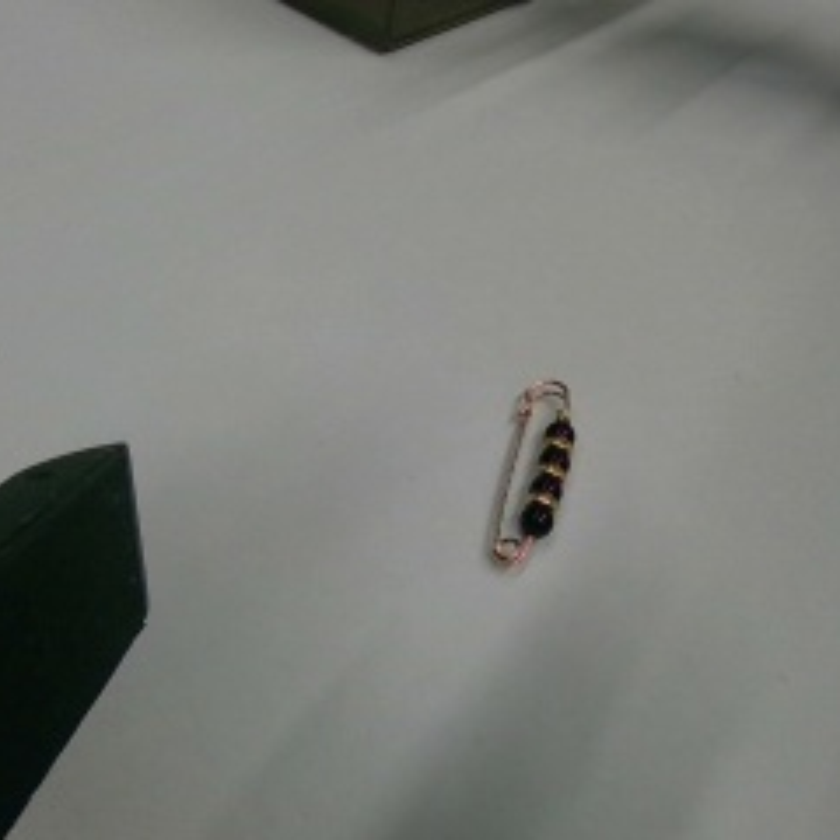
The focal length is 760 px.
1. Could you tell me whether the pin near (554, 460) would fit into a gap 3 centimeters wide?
yes
